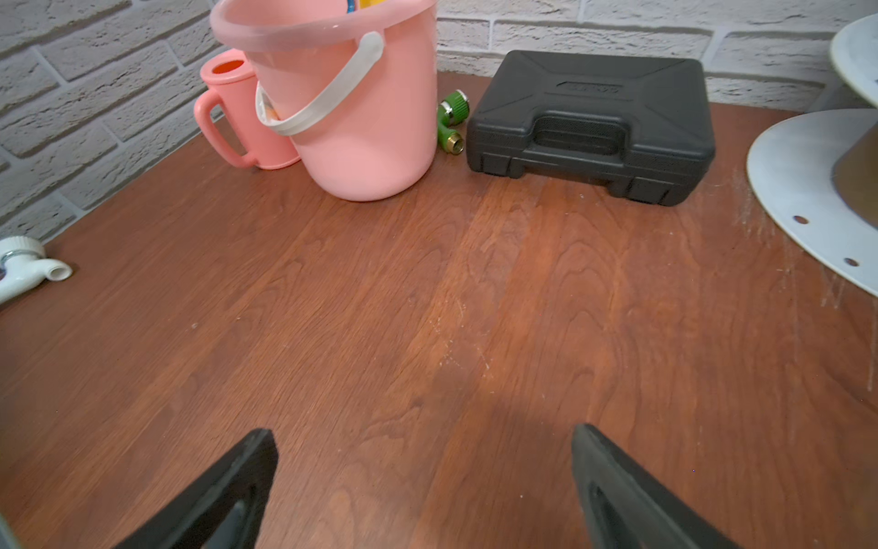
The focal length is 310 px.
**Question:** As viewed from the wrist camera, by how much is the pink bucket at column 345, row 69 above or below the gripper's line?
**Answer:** Up 11.2 centimeters.

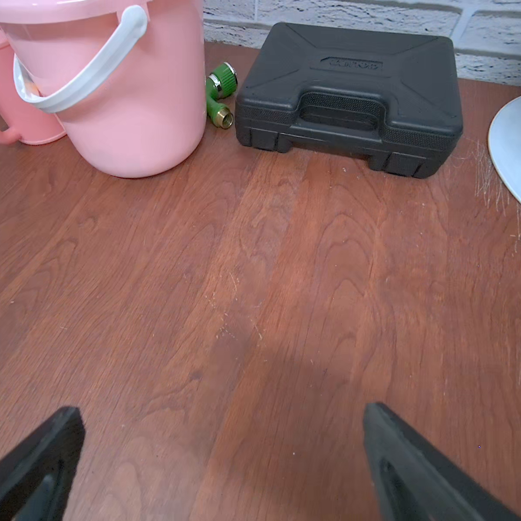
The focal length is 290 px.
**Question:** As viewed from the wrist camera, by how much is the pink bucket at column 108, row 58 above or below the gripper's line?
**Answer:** Up 11.5 centimeters.

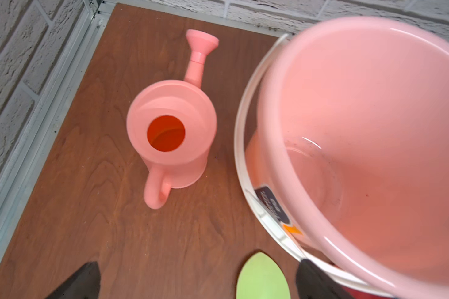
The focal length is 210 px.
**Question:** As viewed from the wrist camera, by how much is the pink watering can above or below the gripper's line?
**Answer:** Up 0.6 centimeters.

